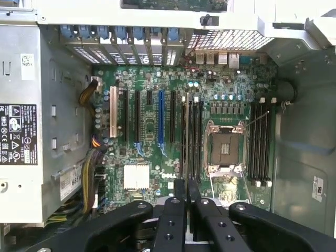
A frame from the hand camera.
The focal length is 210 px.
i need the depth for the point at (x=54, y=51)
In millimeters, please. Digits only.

239

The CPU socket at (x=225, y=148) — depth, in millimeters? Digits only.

374

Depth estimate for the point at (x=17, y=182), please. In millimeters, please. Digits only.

220

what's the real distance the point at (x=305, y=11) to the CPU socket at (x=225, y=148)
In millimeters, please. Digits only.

298

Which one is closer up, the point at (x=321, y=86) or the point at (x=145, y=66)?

point at (x=321, y=86)

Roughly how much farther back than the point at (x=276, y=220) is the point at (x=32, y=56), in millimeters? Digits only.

122

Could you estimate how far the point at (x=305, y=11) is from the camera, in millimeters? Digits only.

384

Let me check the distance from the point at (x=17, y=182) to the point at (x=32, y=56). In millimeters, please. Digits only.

136

